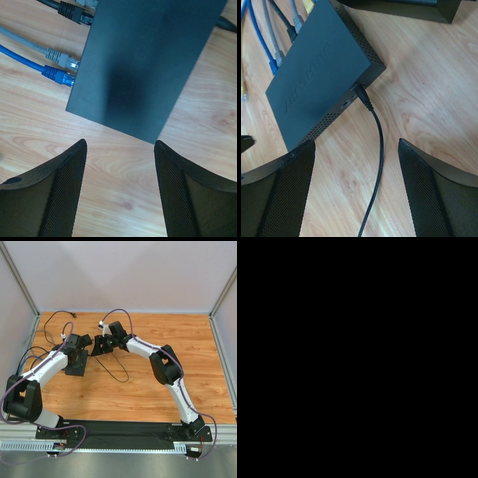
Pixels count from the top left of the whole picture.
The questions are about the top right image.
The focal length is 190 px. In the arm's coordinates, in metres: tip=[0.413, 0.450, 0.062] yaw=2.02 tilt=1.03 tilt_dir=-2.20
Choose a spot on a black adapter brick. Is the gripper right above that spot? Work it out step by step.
Black adapter brick: pixel (400, 7)
Where the gripper would land: (380, 139)
Error right in the image: about 0.031 m
Error up in the image: about 0.101 m
Image right, in the arm's axes = (cos(yaw), sin(yaw)) = (cos(2.02), sin(2.02)) = (-0.434, 0.901)
Image up, in the arm's axes = (-sin(yaw), cos(yaw)) = (-0.901, -0.434)
Move = error right * image right + error up * image up = 0.031 * (-0.434, 0.901) + 0.101 * (-0.901, -0.434) = (-0.104, -0.016) m
New position = tip + move = (0.413, 0.450) + (-0.104, -0.016) = (0.309, 0.434) m
Distance to move = sqrt((-0.104)^2 + (-0.016)^2) = 0.105 m
Lined up (within 0.02 m)? 0.105 >= 0.02, so no
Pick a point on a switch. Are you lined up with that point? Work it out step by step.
Switch: pixel (318, 64)
Where the gripper would land: (380, 139)
Error right in the image: about -0.061 m
Error up in the image: about 0.075 m
Image right, in the arm's axes = (cos(yaw), sin(yaw)) = (cos(2.02), sin(2.02)) = (-0.434, 0.901)
Image up, in the arm's axes = (-sin(yaw), cos(yaw)) = (-0.901, -0.434)
Move = error right * image right + error up * image up = -0.061 * (-0.434, 0.901) + 0.075 * (-0.901, -0.434) = (-0.041, -0.088) m
New position = tip + move = (0.413, 0.450) + (-0.041, -0.088) = (0.372, 0.362) m
Distance to move = sqrt((-0.041)^2 + (-0.088)^2) = 0.097 m
Lined up (within 0.02 m)? 0.097 >= 0.02, so no
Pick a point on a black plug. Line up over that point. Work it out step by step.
Black plug: pixel (361, 93)
Where the gripper would land: (380, 139)
Error right in the image: about -0.013 m
Error up in the image: about 0.042 m
Image right, in the arm's axes = (cos(yaw), sin(yaw)) = (cos(2.02), sin(2.02)) = (-0.434, 0.901)
Image up, in the arm's axes = (-sin(yaw), cos(yaw)) = (-0.901, -0.434)
Move = error right * image right + error up * image up = -0.013 * (-0.434, 0.901) + 0.042 * (-0.901, -0.434) = (-0.032, -0.030) m
New position = tip + move = (0.413, 0.450) + (-0.032, -0.030) = (0.381, 0.420) m
Distance to move = sqrt((-0.032)^2 + (-0.030)^2) = 0.044 m
Lined up to begin with (within 0.02 m)? 0.044 >= 0.02, so no
